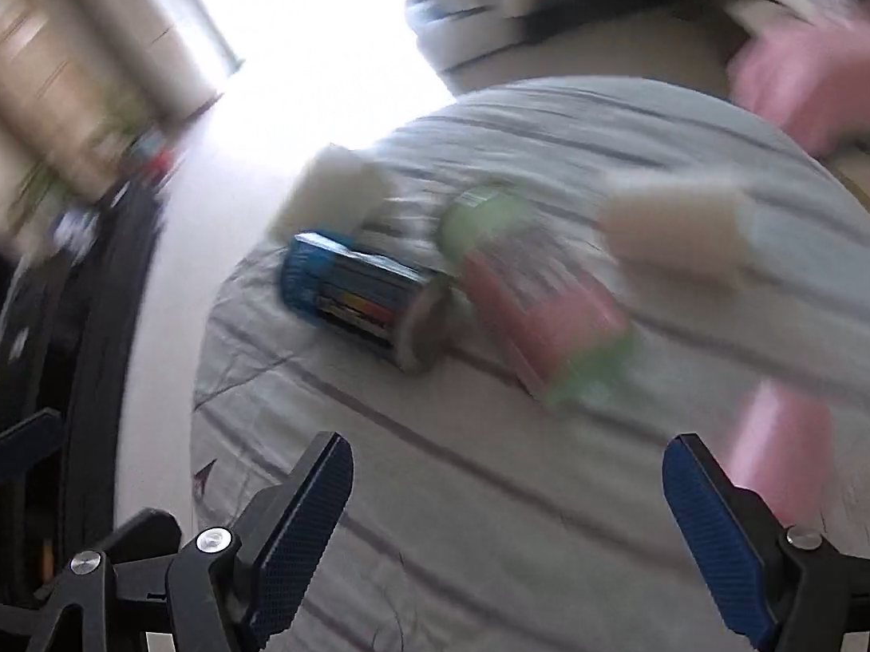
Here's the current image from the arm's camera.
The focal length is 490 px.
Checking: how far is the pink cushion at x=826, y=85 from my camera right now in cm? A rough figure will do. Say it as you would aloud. Sixty-two centimetres
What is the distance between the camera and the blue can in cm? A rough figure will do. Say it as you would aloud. Twenty-seven centimetres
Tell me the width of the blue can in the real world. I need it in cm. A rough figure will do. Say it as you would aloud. Five centimetres
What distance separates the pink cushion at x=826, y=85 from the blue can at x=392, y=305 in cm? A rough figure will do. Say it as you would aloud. Seventy-eight centimetres
